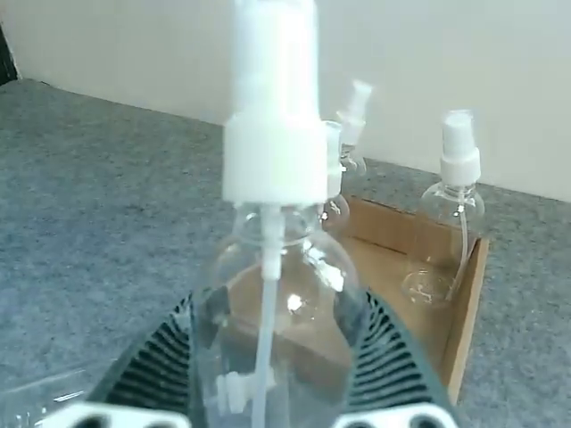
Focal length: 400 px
[request] Teleop here, how wide is the white spray cap seen at (460,153) so I can set the jaws in inches? Digits only.
[reply] 0.8
[request] I want to know how far the bottle seen at (452,204) is from the camera. Use inches. Digits only.
[reply] 10.1
[request] how long is the white spray cap seen at (460,153) actually, not in the image
Use inches. Digits only.
[reply] 1.7
